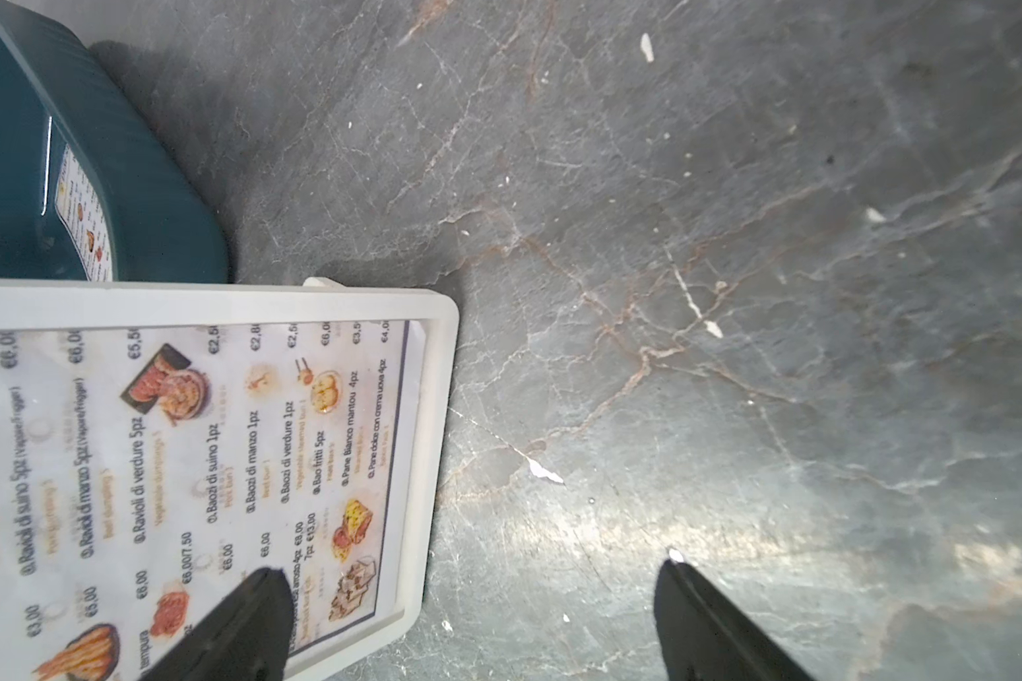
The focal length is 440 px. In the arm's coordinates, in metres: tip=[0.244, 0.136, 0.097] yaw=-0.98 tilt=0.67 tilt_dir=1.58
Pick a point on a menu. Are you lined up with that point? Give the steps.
Menu: pixel (83, 475)
Where the gripper would land if lowered straight down: (607, 452)
Error right in the picture ≈ -0.109 m
Error up in the picture ≈ 0.009 m, ignoring height (the point only appears below the landing spot because of the viewpoint)
Picture right, in the arm's axes = (cos(yaw), sin(yaw)) = (cos(-0.98), sin(-0.98)) = (0.557, -0.830)
Picture up, in the arm's axes = (-sin(yaw), cos(yaw)) = (0.830, 0.557)
Move = error right × picture right + error up × picture up = -0.109 × (0.557, -0.830) + 0.009 × (0.830, 0.557) = (-0.053, 0.095) m
Goal = tip + move = (0.244, 0.136) + (-0.053, 0.095) = (0.191, 0.231) m
Length of the move = √((-0.053)² + 0.095²) = 0.109 m
Lined up (within 0.02 m)? 0.109 ≥ 0.02, so no
